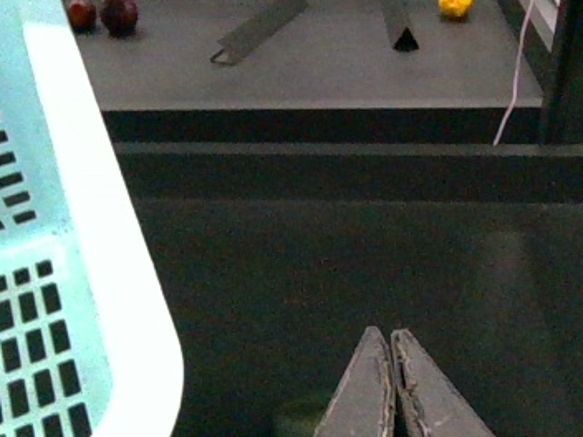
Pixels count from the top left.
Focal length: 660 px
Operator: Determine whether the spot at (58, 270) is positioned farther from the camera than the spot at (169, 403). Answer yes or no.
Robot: Yes
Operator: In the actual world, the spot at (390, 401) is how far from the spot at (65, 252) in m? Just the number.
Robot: 0.358
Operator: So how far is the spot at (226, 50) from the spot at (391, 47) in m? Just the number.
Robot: 0.301
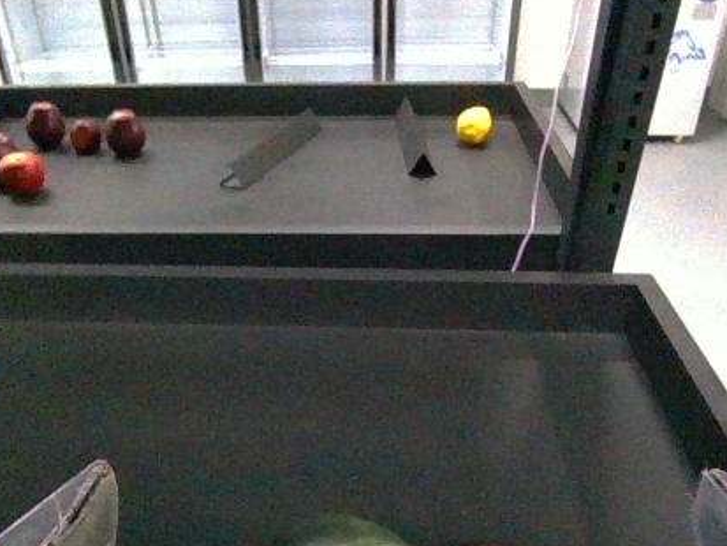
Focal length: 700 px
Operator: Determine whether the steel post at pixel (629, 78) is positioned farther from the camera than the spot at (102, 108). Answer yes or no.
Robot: No
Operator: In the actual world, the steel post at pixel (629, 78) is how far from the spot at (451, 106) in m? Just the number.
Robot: 0.846
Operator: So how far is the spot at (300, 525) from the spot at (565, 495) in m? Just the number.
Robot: 0.248
